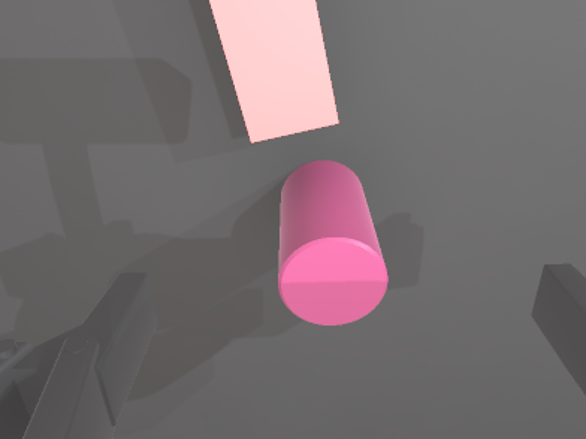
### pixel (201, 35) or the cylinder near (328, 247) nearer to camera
The cylinder near (328, 247).

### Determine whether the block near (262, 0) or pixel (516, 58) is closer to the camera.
The block near (262, 0).

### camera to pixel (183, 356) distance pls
Around 24.2 cm.

